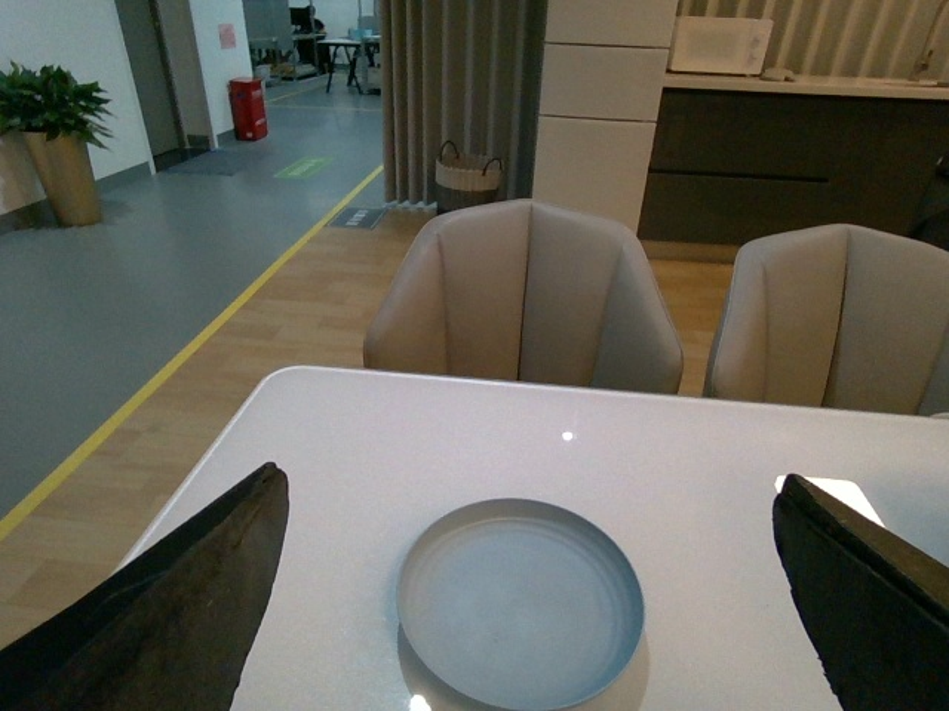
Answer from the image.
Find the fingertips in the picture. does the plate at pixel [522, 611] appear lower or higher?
lower
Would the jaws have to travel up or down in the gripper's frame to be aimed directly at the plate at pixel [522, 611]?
down
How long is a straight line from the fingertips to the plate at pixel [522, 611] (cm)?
42.1
